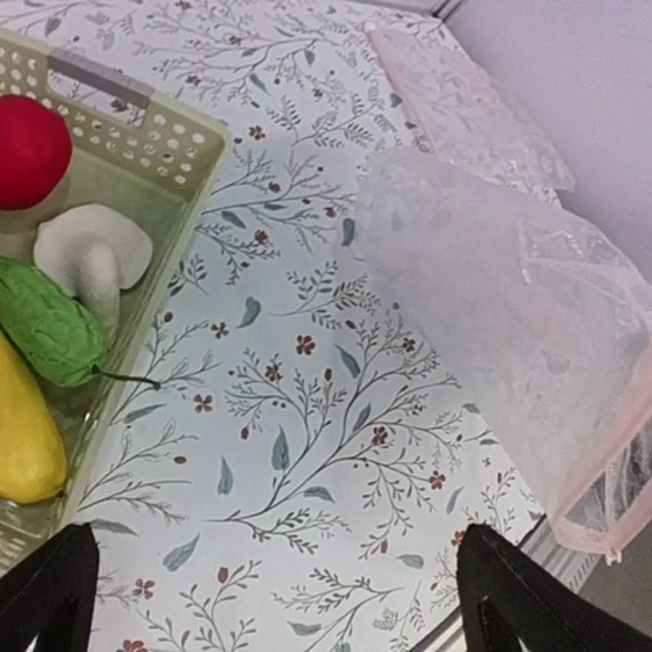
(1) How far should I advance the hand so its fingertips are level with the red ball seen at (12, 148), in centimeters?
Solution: Approximately 19.4 centimeters.
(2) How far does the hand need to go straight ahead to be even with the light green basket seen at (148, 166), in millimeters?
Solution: That'd be 280 millimeters.
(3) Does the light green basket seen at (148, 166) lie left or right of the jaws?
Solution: I'm going with left.
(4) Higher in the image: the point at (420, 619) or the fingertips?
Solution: In the image, the fingertips appear higher than the point at (420, 619).
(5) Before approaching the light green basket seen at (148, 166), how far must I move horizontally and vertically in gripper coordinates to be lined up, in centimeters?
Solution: Move 9.6 centimeters to the left and 5.1 centimeters up.
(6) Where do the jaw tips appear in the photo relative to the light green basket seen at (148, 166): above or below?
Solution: In the photo, the jaw tips are below the light green basket seen at (148, 166).
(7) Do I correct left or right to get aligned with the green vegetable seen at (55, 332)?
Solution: left
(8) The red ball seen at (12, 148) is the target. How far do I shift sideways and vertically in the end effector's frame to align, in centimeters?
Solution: The alignment correction needed for the red ball seen at (12, 148) in the tool frame is 15.9 centimeters to the left and 7.9 centimeters up.
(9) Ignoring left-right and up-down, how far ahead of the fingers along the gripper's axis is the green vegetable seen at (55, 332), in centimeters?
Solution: Around 12.7 centimeters to go.
